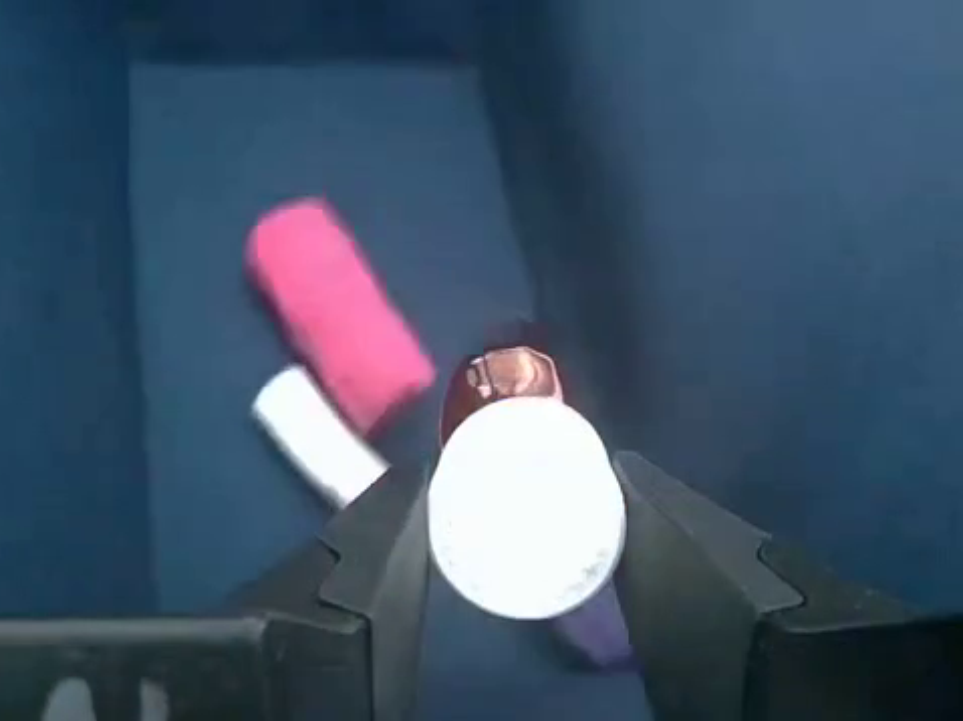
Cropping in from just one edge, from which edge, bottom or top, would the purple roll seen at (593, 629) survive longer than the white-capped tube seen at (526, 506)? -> top
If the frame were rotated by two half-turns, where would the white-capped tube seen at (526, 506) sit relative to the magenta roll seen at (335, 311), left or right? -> right
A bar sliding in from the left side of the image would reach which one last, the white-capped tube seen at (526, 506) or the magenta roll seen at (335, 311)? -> the white-capped tube
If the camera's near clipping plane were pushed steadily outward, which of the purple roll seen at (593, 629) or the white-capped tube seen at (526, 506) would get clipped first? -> the white-capped tube
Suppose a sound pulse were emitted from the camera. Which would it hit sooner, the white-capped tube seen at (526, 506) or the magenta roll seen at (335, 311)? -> the white-capped tube
